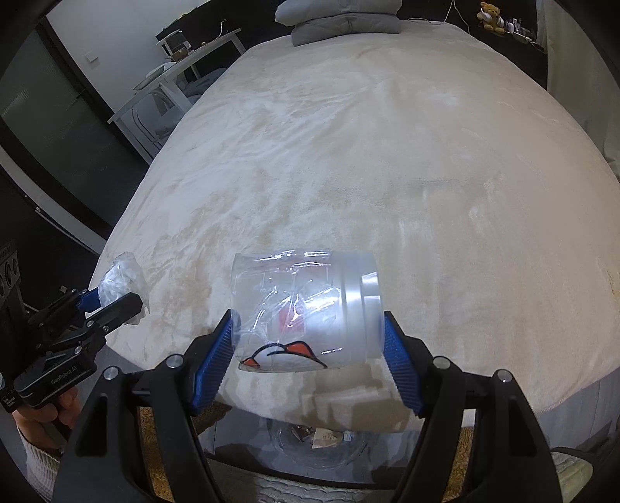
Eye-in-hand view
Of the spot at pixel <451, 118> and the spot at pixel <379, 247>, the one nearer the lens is the spot at pixel <379, 247>.
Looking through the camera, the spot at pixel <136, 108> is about 101.8 cm away.
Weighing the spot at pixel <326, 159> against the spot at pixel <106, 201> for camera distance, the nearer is the spot at pixel <326, 159>.
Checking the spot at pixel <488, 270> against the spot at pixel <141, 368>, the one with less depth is the spot at pixel <488, 270>.
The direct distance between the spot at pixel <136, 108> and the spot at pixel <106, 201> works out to 63.4 cm.
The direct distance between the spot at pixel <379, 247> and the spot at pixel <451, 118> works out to 32.7 cm.
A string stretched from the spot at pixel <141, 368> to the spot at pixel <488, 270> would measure 57.6 cm.
